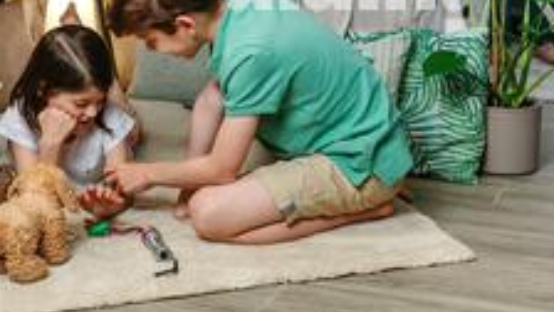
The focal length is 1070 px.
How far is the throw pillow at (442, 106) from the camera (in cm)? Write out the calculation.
Opposite edges: (445, 33), (438, 180)
Physical span ≈ 34.0 cm
Apparent span = sqrt((445 - 438)^2 + (180 - 33)^2) = 147 px
Depth = focal length * physical span / apparent span = 1070 * 34.0 / 147 = 247.5 cm
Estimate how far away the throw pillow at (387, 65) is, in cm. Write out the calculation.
Opposite edges: (347, 34), (397, 97)
Physical span ≈ 18.6 cm
Apparent span = sqrt((397 - 347)^2 + (97 - 34)^2) = 80 px
Depth = focal length * physical span / apparent span = 1070 * 18.6 / 80 = 248.8 cm
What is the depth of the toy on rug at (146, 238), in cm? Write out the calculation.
Opposite edges: (88, 220), (177, 272)
Physical span ≈ 18.8 cm
Apparent span = sqrt((177 - 88)^2 + (272 - 220)^2) = 103 px
Depth = focal length * physical span / apparent span = 1070 * 18.8 / 103 = 195.3 cm
